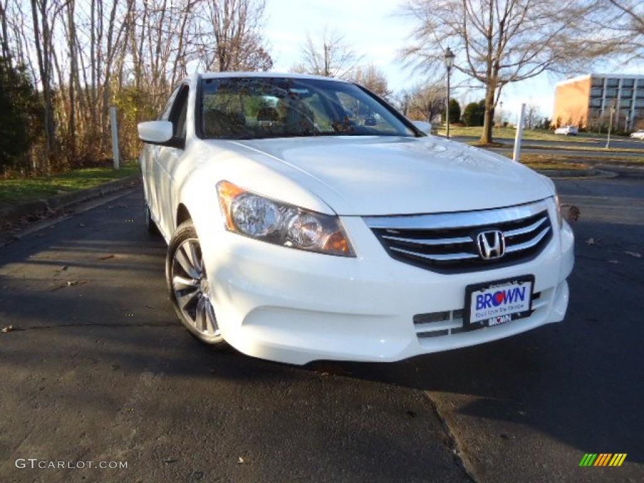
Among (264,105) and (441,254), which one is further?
(264,105)

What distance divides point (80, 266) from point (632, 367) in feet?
13.3

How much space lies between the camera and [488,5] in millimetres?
22875

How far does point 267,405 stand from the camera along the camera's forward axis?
7.41 feet

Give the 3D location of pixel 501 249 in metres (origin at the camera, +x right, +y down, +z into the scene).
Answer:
(0.77, 0.03, 2.17)

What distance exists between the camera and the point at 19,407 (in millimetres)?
2221

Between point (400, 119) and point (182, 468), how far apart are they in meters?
2.94

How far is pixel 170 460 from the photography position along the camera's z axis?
6.22 ft

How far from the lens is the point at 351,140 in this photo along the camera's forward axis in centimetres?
312

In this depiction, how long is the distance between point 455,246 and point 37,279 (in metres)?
3.32

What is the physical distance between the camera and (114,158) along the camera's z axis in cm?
1276

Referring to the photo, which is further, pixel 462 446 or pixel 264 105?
pixel 264 105

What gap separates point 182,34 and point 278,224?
60.3 ft

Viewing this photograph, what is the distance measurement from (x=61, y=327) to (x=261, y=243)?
169cm

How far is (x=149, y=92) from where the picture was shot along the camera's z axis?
18.9 metres

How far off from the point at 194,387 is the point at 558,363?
188 cm

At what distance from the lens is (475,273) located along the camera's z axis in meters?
2.10

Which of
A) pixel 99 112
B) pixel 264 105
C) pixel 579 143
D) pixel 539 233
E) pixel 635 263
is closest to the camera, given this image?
pixel 539 233

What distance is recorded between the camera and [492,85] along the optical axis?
23.8 metres

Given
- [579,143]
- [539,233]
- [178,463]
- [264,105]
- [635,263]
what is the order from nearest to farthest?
[178,463], [539,233], [264,105], [635,263], [579,143]

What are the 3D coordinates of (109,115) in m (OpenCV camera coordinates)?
(-6.52, -3.86, 15.55)

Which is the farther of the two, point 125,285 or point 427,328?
point 125,285

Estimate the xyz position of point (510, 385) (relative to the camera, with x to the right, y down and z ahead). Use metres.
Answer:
(0.91, 0.70, 2.45)
